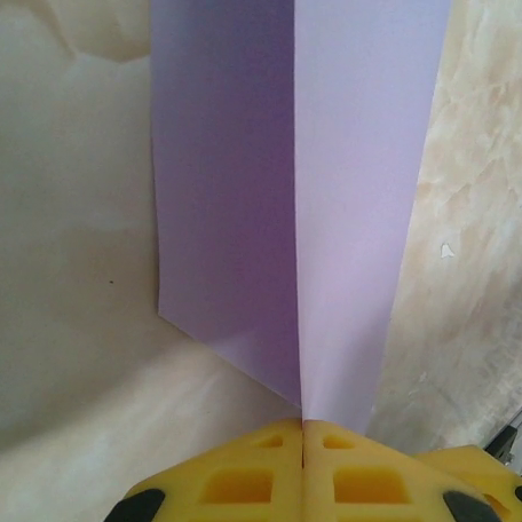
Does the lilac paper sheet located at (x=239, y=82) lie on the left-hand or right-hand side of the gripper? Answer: Left
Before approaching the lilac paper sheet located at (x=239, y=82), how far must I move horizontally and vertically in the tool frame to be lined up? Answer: 11 mm to the left, 68 mm up
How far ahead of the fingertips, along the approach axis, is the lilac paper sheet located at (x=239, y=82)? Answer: 15 mm
